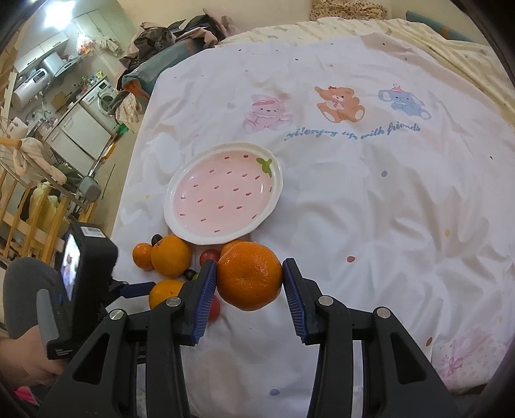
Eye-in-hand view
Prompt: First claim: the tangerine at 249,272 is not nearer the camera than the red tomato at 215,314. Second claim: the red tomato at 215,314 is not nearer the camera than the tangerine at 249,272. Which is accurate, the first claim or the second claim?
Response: The second claim

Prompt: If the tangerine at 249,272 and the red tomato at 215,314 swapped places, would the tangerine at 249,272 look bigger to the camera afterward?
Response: No

